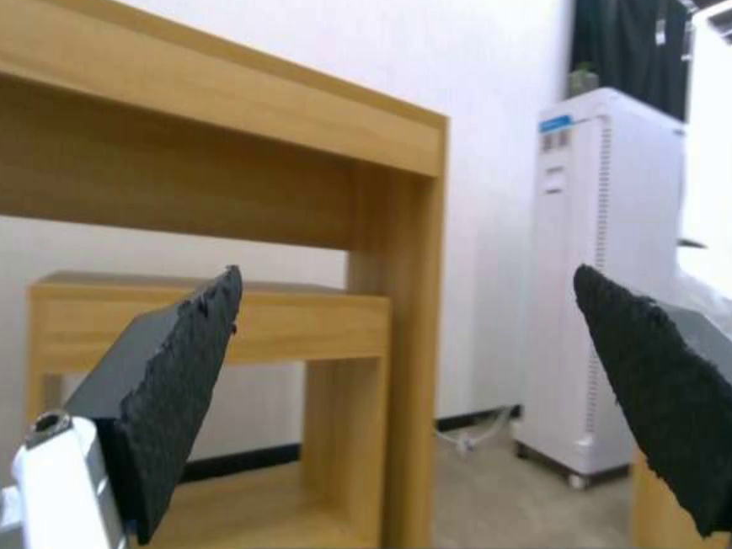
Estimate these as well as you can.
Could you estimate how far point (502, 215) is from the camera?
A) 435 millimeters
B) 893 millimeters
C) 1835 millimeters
C
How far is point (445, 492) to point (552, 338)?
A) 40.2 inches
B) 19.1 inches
B
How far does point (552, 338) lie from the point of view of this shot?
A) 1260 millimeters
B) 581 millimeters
A
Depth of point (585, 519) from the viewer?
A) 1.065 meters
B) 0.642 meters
A
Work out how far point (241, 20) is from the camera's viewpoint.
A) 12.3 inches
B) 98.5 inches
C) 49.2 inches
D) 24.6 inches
C
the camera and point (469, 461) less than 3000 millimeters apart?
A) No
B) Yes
B
